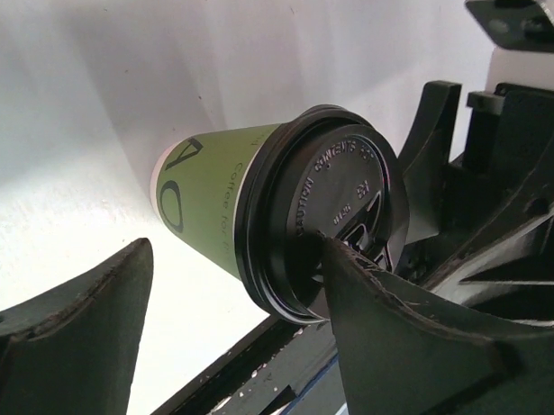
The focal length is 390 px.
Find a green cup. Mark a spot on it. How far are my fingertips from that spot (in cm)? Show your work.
Where the fingertips would meet: pixel (236, 246), depth ≈ 14.9 cm
Green cup: pixel (266, 187), depth ≈ 13.5 cm
Ahead = object depth - fingertip depth = 13.5 - 14.9 = -1.4 cm
Right of the fingertips ≈ 1.0 cm
Down from the fingertips ≈ -2.2 cm
Total distance = sqrt(ahead^2 + right^2 + down^2) = sqrt((-1.4)^2 + 1.0^2 + (-2.2)^2) = 2.8 cm
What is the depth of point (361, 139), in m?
0.148
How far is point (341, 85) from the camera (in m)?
0.319
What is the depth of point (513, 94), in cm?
19.3
